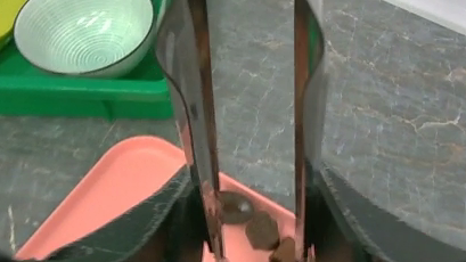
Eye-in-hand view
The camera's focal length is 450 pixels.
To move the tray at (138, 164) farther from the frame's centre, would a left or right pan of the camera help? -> right
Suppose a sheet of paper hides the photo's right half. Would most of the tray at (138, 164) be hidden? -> no
